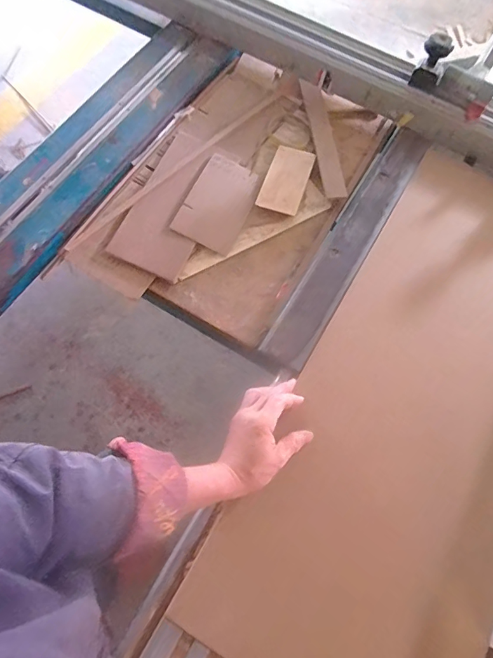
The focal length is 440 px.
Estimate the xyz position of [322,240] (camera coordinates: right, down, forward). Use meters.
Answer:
(0.127, -0.148, 0.737)

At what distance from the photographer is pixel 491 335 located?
647mm

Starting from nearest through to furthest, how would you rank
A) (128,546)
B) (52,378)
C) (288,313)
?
1. (128,546)
2. (288,313)
3. (52,378)

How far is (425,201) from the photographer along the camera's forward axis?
2.410ft

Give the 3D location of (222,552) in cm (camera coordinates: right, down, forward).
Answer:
(-2.9, 27.5, 54.5)

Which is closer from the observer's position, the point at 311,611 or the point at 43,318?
the point at 311,611

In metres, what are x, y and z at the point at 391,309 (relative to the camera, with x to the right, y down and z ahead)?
(0.223, -0.029, 0.676)

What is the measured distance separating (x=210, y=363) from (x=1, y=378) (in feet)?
2.31

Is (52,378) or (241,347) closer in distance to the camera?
(241,347)

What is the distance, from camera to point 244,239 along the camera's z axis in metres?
0.74

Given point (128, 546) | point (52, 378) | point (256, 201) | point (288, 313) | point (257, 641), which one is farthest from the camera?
point (52, 378)

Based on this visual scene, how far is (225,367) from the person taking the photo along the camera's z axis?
1458 millimetres

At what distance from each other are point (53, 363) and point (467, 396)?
52.08 inches

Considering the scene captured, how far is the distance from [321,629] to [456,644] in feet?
0.50

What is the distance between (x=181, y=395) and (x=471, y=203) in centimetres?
101.8

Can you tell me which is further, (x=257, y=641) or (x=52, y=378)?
(x=52, y=378)

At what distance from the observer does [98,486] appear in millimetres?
380

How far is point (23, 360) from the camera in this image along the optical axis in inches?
59.09

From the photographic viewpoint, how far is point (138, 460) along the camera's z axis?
1.406 feet

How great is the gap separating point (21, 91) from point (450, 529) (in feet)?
7.90

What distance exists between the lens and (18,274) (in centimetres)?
66.9

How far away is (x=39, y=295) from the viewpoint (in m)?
1.52

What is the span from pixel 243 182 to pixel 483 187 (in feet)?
1.36
